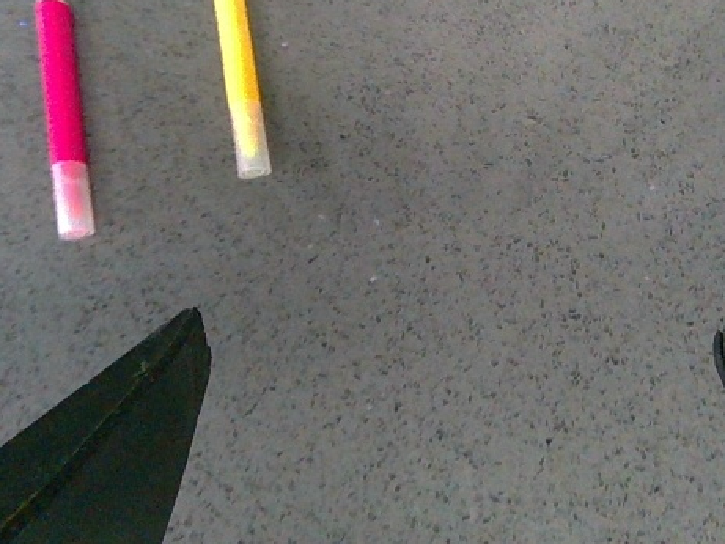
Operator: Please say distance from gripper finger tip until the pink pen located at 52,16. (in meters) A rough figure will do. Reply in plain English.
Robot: Distance from the fingertips to the pink pen located at 52,16: 0.31 m.
